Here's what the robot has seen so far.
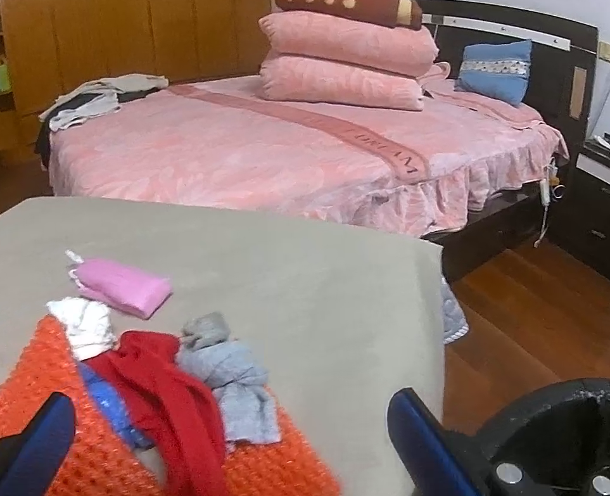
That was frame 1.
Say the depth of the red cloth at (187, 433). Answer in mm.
149 mm.

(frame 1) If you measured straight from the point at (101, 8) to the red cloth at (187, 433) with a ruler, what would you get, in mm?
3285 mm.

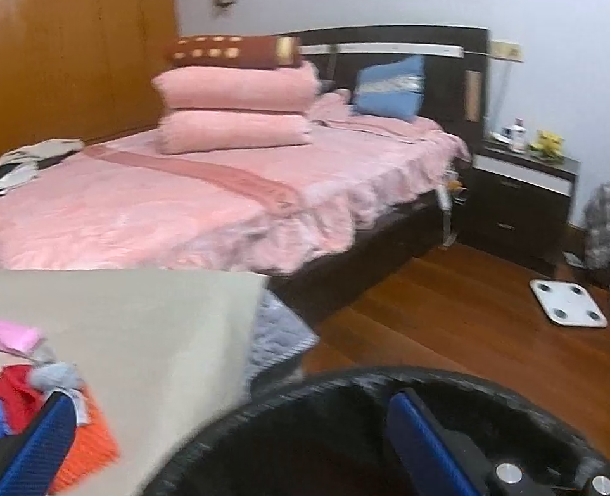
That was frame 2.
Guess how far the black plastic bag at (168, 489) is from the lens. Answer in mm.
204 mm.

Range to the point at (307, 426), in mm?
294 mm.

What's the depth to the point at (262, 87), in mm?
1352 mm.

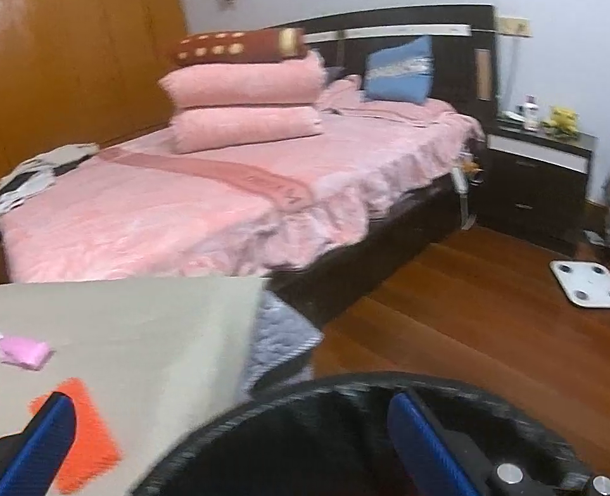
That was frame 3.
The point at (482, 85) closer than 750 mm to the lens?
No.

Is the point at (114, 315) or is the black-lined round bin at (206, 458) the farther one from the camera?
The point at (114, 315).

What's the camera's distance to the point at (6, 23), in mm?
2045 mm.

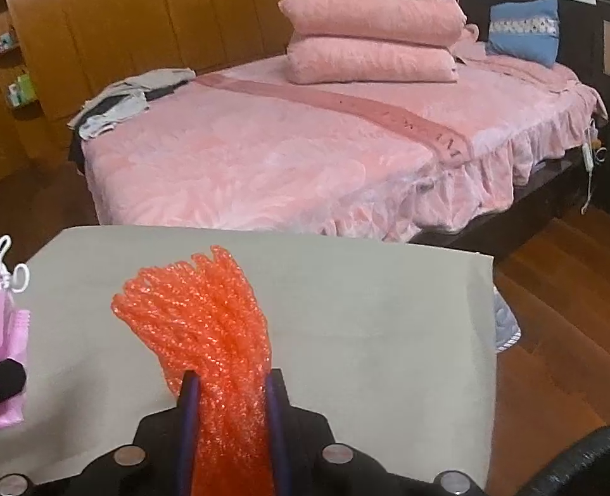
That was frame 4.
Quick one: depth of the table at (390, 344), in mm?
299 mm.

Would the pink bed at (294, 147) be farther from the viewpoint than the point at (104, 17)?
No.

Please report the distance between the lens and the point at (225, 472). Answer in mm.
100 mm.

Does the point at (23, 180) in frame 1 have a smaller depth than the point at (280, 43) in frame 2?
No.

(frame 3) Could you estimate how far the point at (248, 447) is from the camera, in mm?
285 mm.

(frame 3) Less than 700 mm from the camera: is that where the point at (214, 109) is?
No.

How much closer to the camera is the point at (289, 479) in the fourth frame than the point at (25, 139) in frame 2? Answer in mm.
2428 mm.

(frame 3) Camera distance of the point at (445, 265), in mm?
1437 mm.

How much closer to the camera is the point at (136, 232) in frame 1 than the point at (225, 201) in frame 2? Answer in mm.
536 mm.

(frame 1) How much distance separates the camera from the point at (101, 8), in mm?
2320 mm.

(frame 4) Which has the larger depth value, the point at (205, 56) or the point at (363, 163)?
The point at (205, 56).

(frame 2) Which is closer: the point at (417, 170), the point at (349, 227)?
The point at (349, 227).

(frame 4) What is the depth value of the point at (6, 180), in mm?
2745 mm.

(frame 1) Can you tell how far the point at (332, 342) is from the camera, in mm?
276 mm.

